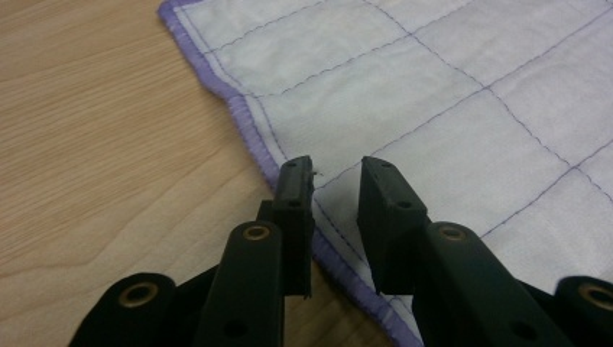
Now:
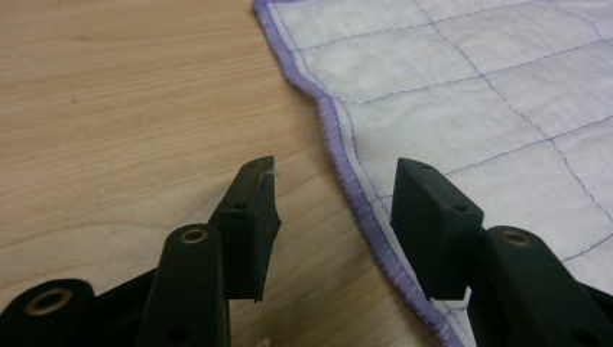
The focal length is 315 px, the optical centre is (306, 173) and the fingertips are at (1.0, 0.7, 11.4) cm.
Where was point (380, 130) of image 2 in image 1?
[300, 119]
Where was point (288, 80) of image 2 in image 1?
[202, 85]
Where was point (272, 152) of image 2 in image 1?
[186, 162]
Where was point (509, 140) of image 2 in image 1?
[443, 99]
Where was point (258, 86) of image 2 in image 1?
[167, 95]
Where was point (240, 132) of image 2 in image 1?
[152, 147]
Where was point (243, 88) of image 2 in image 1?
[153, 102]
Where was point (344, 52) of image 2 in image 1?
[260, 42]
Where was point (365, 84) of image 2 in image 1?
[284, 72]
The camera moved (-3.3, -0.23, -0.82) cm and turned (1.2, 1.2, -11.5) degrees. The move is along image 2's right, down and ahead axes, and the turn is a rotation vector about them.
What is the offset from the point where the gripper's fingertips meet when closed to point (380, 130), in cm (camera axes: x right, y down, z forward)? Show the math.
Match in image 1: (300, 119)
Lens distortion: small
With the camera's turn undone = (300, 119) rotated by (-1.2, -1.2, 11.5) degrees = (304, 125)
Shift in x = 304 - 380 = -76 px
Pixels from centre = 304 - 306 = -2 px
Depth = (focal length * move right - pixels from centre * move ahead) / shift = (315 * (-3.3) - (-2) * (-0.82)) / (-76) = (-1039.5 - 1.64) / (-76) = -1041.14 / (-76) = 13.7 cm
Right of the camera = (x - centre x) * depth / focal length = (380 - 306) * 13.7 / 315 = 3.2 cm
Down from the camera = (y - centre y) * depth / focal length = (130 - 173) * 13.7 / 315 = -1.9 cm
From the fingertips = (right, down, depth) - fingertips = (3.2, -1.9, 13.7) - (1.0, 0.7, 11.4) = (2.2, -2.6, 2.3) cm
Between the fingers? no
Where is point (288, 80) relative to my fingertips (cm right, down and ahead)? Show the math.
Match in image 1: (202, 85)
Lens distortion: small
With the camera's turn undone = (202, 85) rotated by (-1.2, -1.2, 11.5) degrees = (214, 72)
Shift in x = 214 - 288 = -74 px
Pixels from centre = 214 - 306 = -92 px
Depth = (focal length * move right - pixels from centre * move ahead) / shift = (315 * (-3.3) - (-92) * (-0.82)) / (-74) = (-1039.5 - 75.44) / (-74) = -1114.94 / (-74) = 15.1 cm
Right of the camera = (x - centre x) * depth / focal length = (288 - 306) * 15.1 / 315 = -0.9 cm
Down from the camera = (y - centre y) * depth / focal length = (80 - 173) * 15.1 / 315 = -4.5 cm
From the fingertips = (right, down, depth) - fingertips = (-0.9, -4.5, 15.1) - (1.0, 0.7, 11.4) = (-1.9, -5.2, 3.7) cm
Between the fingers? no
